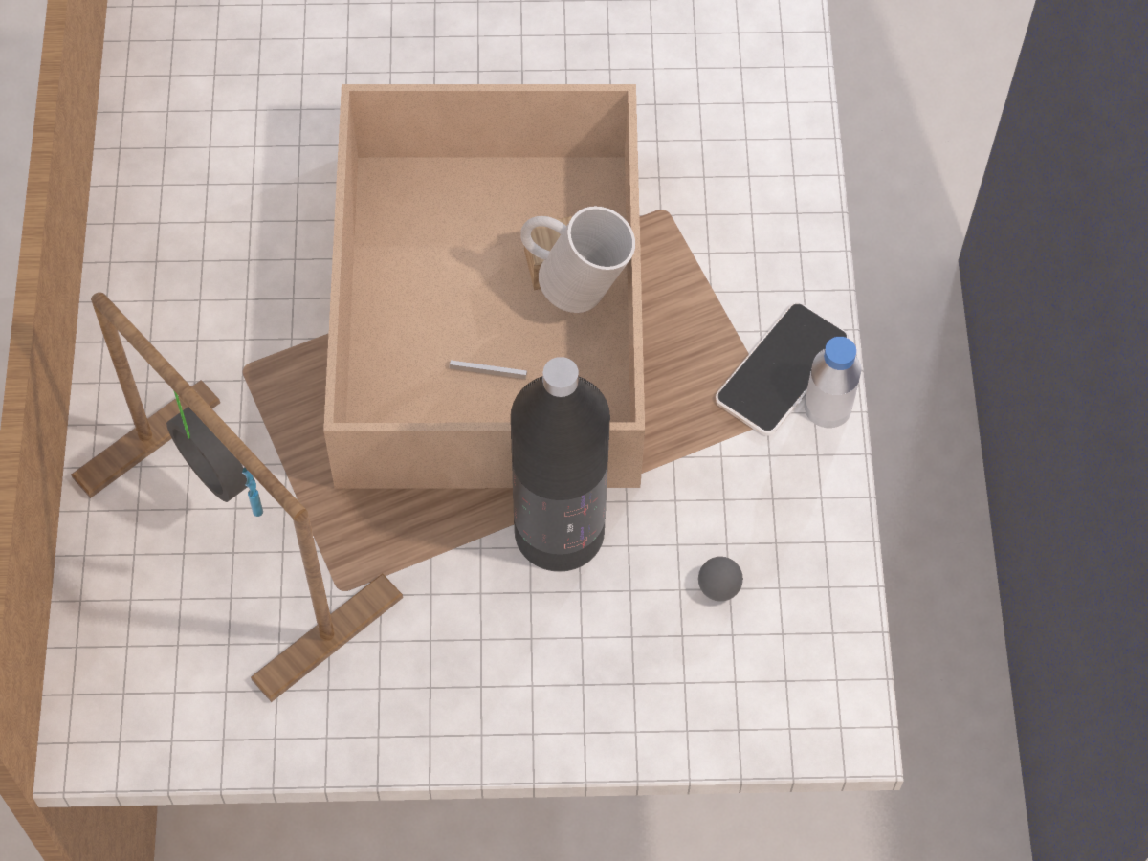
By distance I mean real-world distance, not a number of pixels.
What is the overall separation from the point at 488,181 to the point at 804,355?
1.270ft

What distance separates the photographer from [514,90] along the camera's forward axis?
7.454 feet

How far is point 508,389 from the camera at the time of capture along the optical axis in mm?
2241

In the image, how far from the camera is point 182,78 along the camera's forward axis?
242.4 cm

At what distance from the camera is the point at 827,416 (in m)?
2.207

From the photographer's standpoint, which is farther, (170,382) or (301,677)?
(301,677)

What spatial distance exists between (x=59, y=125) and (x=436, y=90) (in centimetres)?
37.7

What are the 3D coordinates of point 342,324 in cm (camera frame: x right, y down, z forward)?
(-22.7, -10.4, 219.2)

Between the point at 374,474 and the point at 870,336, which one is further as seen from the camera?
the point at 870,336

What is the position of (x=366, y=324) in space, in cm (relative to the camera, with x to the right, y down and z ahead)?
(-21.1, -10.8, 227.6)

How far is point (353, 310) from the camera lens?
2.284 metres

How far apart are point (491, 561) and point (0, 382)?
3.588 feet

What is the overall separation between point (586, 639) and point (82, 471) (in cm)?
52.2

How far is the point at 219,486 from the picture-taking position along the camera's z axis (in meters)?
2.107

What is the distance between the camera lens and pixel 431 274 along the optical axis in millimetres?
2305

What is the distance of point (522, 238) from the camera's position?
220.0cm

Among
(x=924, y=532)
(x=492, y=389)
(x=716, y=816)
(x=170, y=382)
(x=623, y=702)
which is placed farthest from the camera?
(x=924, y=532)

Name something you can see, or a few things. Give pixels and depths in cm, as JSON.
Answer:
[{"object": "bottle", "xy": [833, 384], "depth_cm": 215.5}]
